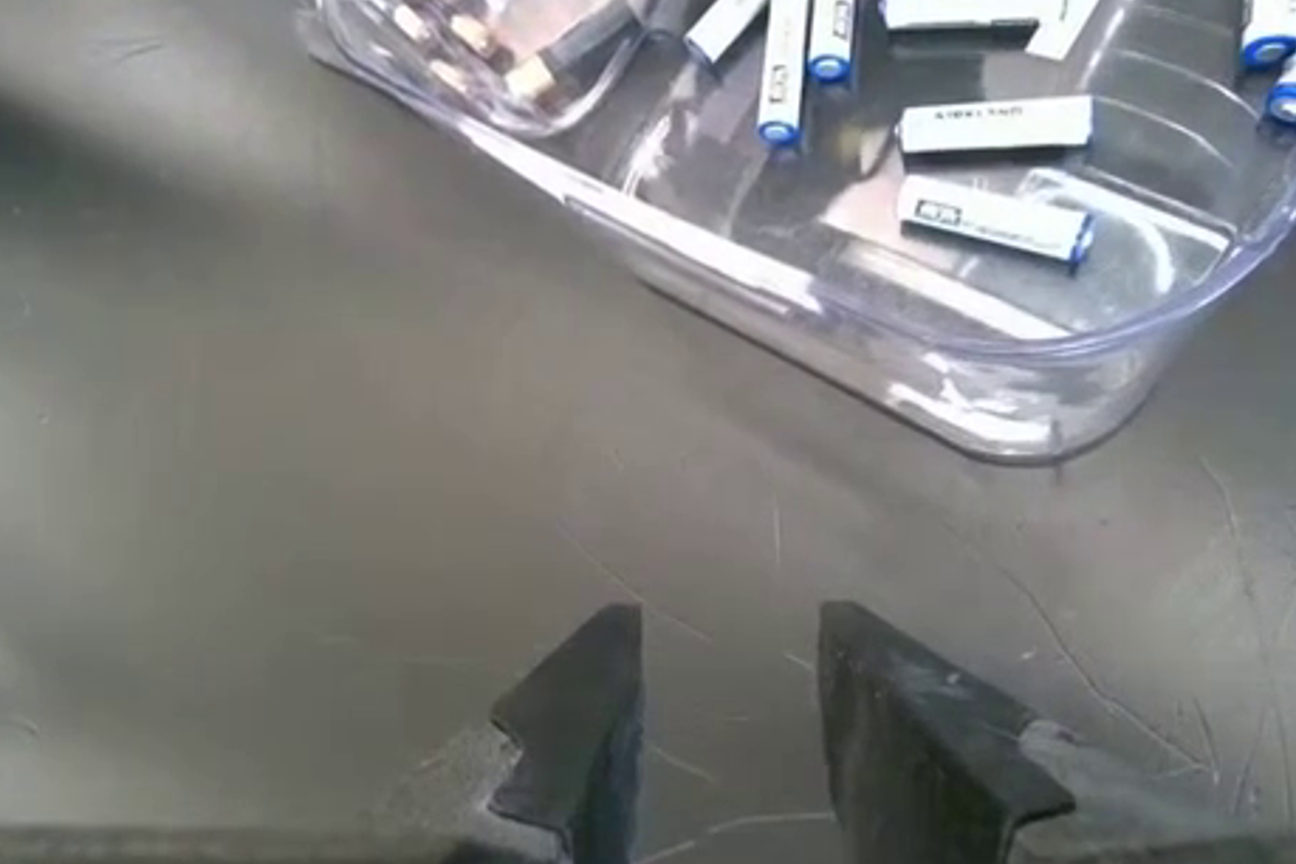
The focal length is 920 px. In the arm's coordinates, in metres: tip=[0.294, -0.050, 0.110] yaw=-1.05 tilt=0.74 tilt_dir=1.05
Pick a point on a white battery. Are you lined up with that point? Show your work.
White battery: at (1029, 227)
Spot straight below the gripper: (898, 688)
Error right in the image ≈ 0.039 m
Error up in the image ≈ 0.100 m
Image right, in the arm's axes = (cos(yaw), sin(yaw)) = (cos(-1.05), sin(-1.05)) = (0.498, -0.867)
Image up, in the arm's axes = (-sin(yaw), cos(yaw)) = (0.867, 0.498)
Move = error right * image right + error up * image up = 0.039 * (0.498, -0.867) + 0.100 * (0.867, 0.498) = (0.106, 0.016) m
Target = tip + move = (0.294, -0.050) + (0.106, 0.016) = (0.400, -0.034) m
Distance to move = sqrt(0.106^2 + 0.016^2) = 0.107 m
Lined up (within 0.02 m)? 0.107 >= 0.02, so no
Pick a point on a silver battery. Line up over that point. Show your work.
Silver battery: at (715, 43)
Spot straight below the gripper: (898, 688)
Error right in the image ≈ -0.033 m
Error up in the image ≈ 0.172 m
Image right, in the arm's axes = (cos(yaw), sin(yaw)) = (cos(-1.05), sin(-1.05)) = (0.498, -0.867)
Image up, in the arm's axes = (-sin(yaw), cos(yaw)) = (0.867, 0.498)
Move = error right * image right + error up * image up = -0.033 * (0.498, -0.867) + 0.172 * (0.867, 0.498) = (0.133, 0.114) m
Target = tip + move = (0.294, -0.050) + (0.133, 0.114) = (0.427, 0.064) m
Distance to move = sqrt(0.133^2 + 0.114^2) = 0.175 m
Lined up before moving (within 0.02 m)? 0.175 >= 0.02, so no
